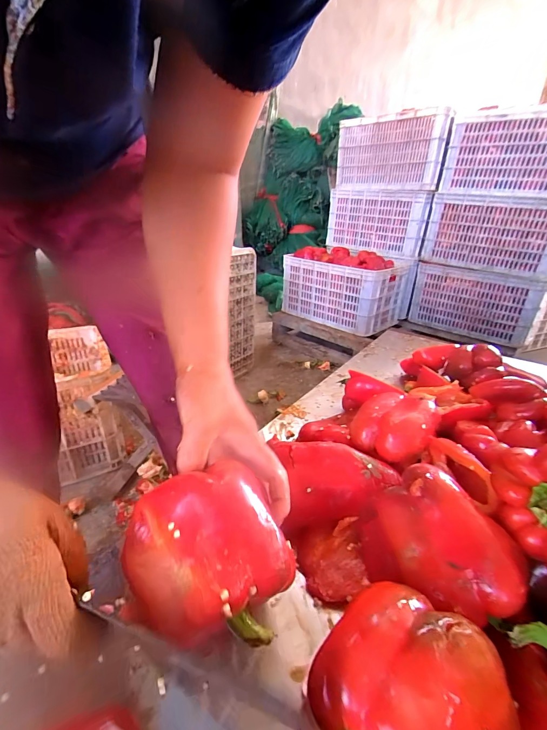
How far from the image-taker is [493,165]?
1.28 metres

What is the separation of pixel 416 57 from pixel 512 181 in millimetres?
747

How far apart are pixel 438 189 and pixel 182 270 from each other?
1604 mm

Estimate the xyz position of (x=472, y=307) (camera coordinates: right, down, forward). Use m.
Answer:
(0.900, -0.258, 1.504)

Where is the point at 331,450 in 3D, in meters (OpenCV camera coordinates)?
(0.059, 0.087, 0.339)

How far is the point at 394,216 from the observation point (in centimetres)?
167.2

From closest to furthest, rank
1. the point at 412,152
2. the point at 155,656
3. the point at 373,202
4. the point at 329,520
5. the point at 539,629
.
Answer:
the point at 539,629 → the point at 155,656 → the point at 329,520 → the point at 412,152 → the point at 373,202

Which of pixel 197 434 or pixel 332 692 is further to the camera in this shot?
pixel 197 434

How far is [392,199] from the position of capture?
167.5cm

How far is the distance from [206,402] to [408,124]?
179.7 centimetres

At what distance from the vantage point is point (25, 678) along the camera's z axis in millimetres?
223

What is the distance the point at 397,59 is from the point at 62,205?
5.991 ft

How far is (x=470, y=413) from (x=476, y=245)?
50.59 inches

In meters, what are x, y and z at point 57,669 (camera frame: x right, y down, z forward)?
(-0.150, 0.210, 0.230)

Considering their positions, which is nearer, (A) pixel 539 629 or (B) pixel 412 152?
(A) pixel 539 629

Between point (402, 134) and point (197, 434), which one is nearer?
point (197, 434)

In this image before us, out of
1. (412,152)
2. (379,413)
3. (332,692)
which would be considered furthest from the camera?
(412,152)

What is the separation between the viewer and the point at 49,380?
0.44 meters

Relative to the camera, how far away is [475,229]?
1428mm

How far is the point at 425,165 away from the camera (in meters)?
1.50

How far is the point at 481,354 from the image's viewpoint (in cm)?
53.7

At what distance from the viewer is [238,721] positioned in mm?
212

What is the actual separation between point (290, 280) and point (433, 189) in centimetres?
76.3
